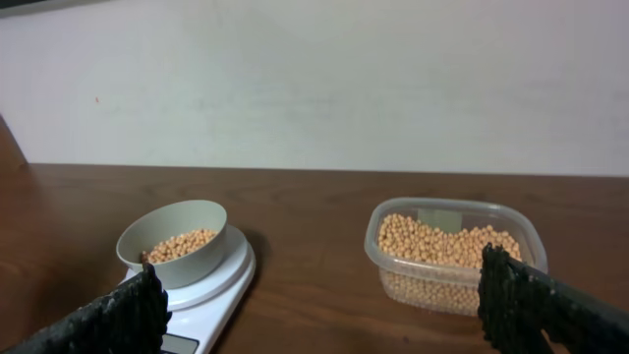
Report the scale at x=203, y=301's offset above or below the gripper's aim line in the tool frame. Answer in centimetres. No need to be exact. 19 down
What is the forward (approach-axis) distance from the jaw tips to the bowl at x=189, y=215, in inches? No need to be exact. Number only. 11
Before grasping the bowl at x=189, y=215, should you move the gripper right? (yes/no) No.
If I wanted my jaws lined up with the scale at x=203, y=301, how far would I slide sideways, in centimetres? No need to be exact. 11 to the left
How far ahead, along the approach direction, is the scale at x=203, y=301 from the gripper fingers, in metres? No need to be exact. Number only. 0.18
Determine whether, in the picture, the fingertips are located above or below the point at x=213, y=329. Above.
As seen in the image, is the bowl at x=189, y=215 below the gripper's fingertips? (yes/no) No.
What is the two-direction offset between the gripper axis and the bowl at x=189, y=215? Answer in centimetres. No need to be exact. 16 to the left, 15 down
